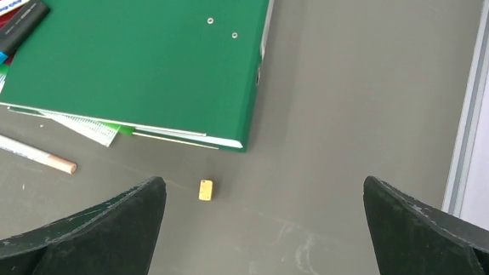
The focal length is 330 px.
Give the straight-line distance between the green binder and the tool tip.
=> The green binder is 11.4 inches away.
